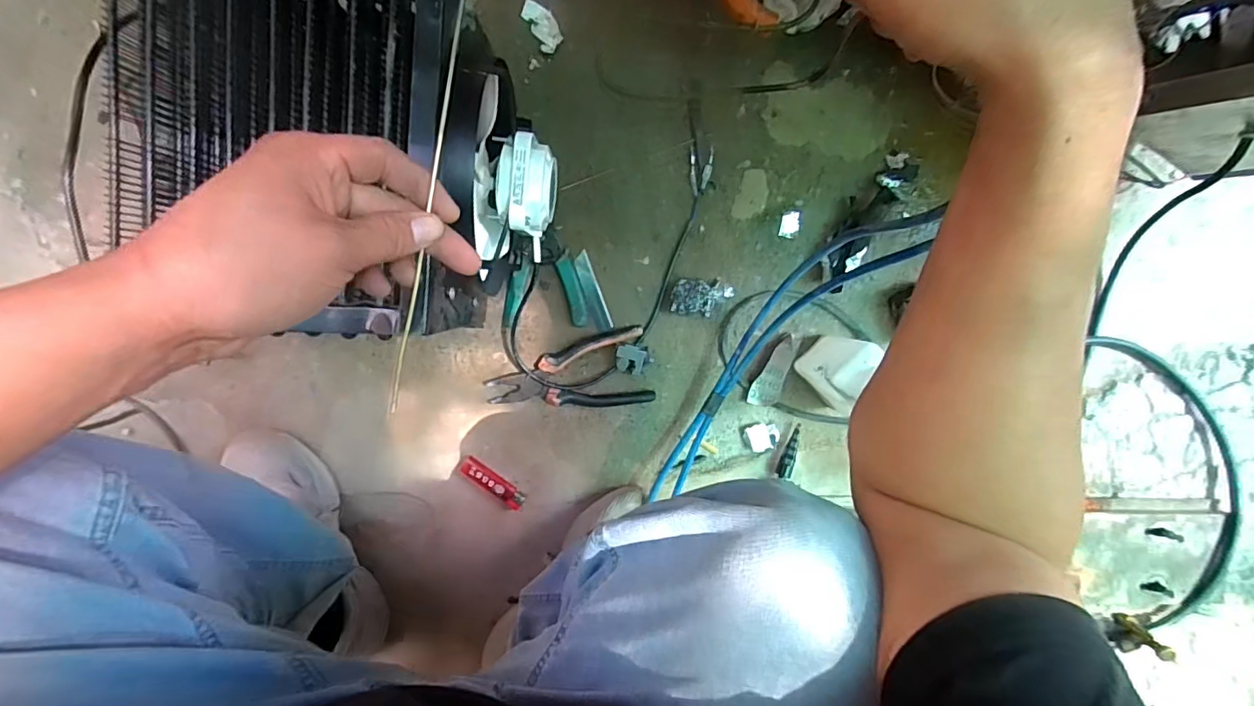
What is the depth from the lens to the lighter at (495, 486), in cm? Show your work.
Opposite edges: (460, 460), (522, 504)
Actual size across the line of sight ≈ 9.3 cm
Size in pixels = √((522 − 460)² + (504 − 460)²) = 76 px
Focal length ≈ 530 px
Depth = focal length × actual size / size in pixels = 530 × 9.3 / 76 = 64.9 cm
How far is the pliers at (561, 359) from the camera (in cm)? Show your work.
Opposite edges: (488, 400), (643, 329)
Actual size across the line of sight ≈ 20.4 cm
Size in pixels = √((643 − 488)² + (400 − 329)²) = 170 px
Depth = focal length × actual size / size in pixels = 530 × 20.4 / 170 = 63.6 cm
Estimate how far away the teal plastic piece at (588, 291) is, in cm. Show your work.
Opposite edges: (565, 253), (596, 331)
Actual size across the line of sight ≈ 9.9 cm
Size in pixels = √((596 − 565)² + (331 − 253)²) = 84 px
Depth = focal length × actual size / size in pixels = 530 × 9.9 / 84 = 62.5 cm
